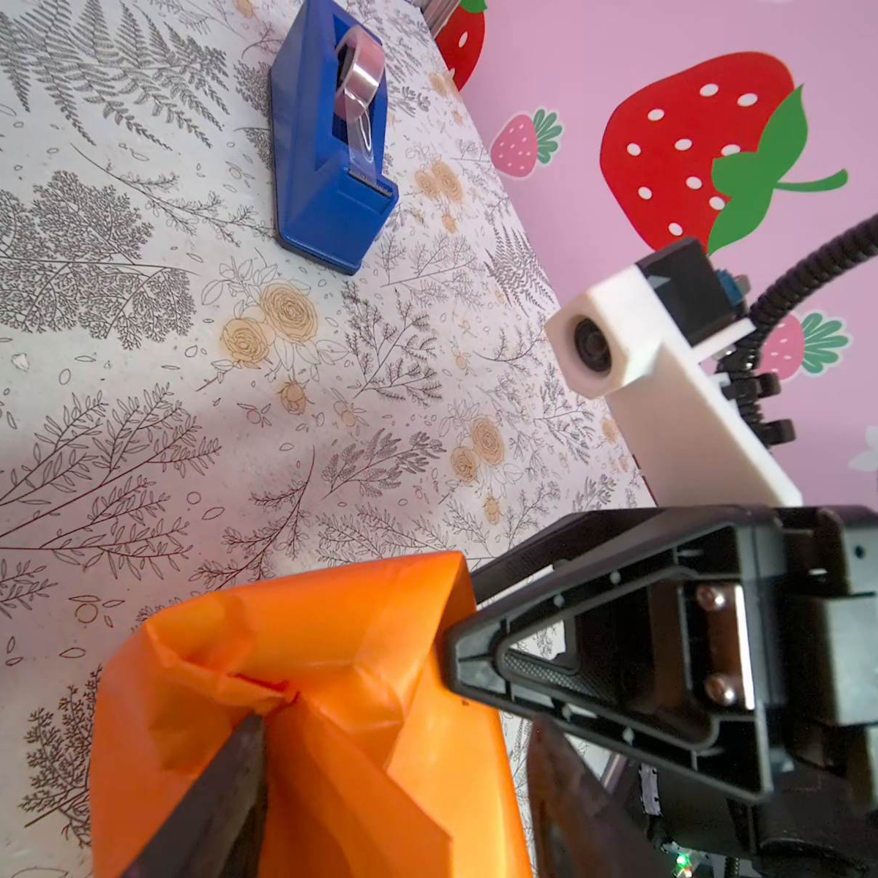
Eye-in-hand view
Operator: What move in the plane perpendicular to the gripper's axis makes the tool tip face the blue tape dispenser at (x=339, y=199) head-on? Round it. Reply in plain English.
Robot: Roughly 1 in to the left and 3 in up.
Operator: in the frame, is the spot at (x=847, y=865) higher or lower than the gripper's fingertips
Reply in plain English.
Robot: In the frame, the spot at (x=847, y=865) appears lower than the gripper's fingertips.
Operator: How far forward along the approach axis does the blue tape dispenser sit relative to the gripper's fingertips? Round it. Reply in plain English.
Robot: Approximately 10 in.
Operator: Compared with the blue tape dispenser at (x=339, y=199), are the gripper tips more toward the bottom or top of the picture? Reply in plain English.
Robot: The gripper tips are nearer the bottom of the picture than the blue tape dispenser at (x=339, y=199).
